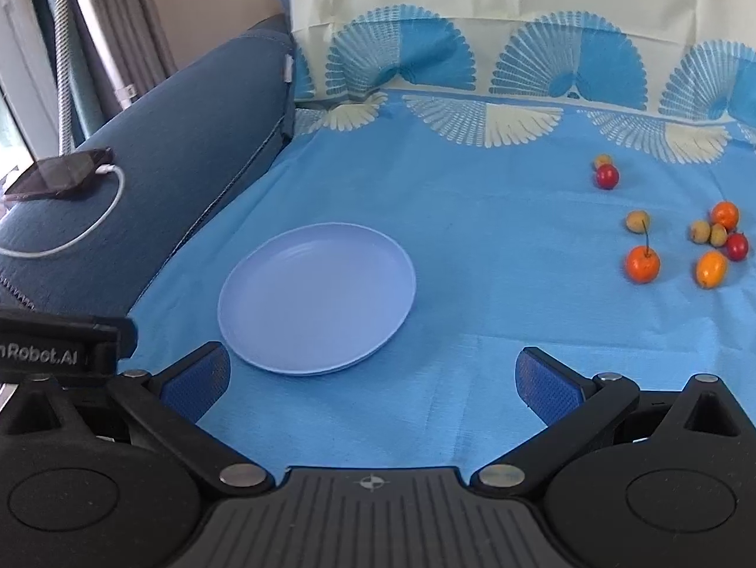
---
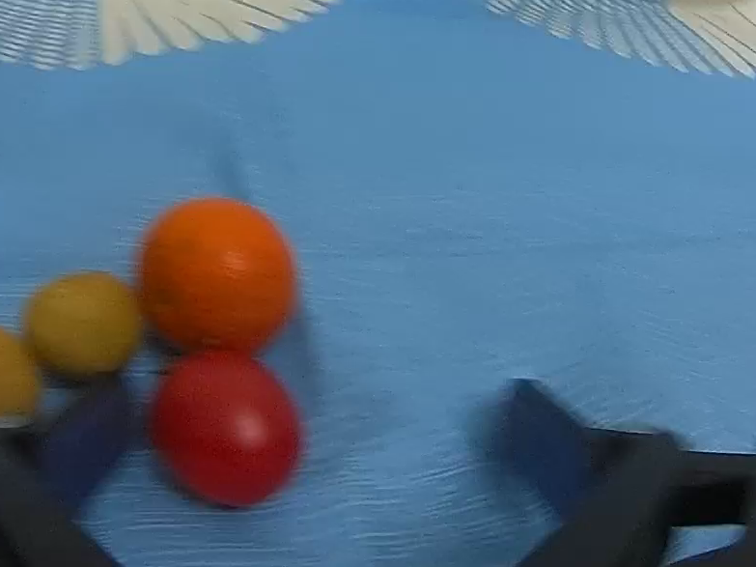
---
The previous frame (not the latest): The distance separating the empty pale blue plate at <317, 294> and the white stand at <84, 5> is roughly 75.8 cm.
